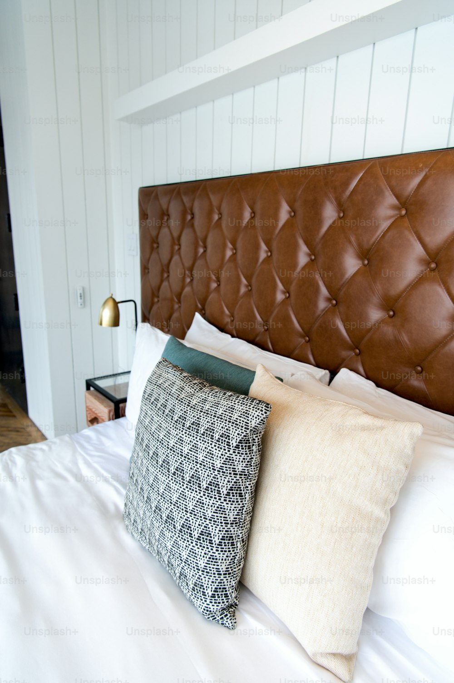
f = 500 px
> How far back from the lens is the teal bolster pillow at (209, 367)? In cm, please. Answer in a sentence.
The teal bolster pillow at (209, 367) is at a depth of 121.4cm.
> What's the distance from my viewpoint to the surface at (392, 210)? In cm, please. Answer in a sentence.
From the viewpoint of this photo, the surface at (392, 210) is 111.5cm away.
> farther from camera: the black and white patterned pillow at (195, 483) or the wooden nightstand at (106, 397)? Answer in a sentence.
Looking at the black and white patterned pillow at (195, 483) and the wooden nightstand at (106, 397), the one further back is the wooden nightstand.
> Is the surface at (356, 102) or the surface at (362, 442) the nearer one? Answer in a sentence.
The nearer to the camera, of the surface at (356, 102) and the surface at (362, 442), is the surface at (362, 442).
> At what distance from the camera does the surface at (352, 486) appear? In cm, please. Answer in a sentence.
Looking through the camera, the surface at (352, 486) is about 86.4cm away.
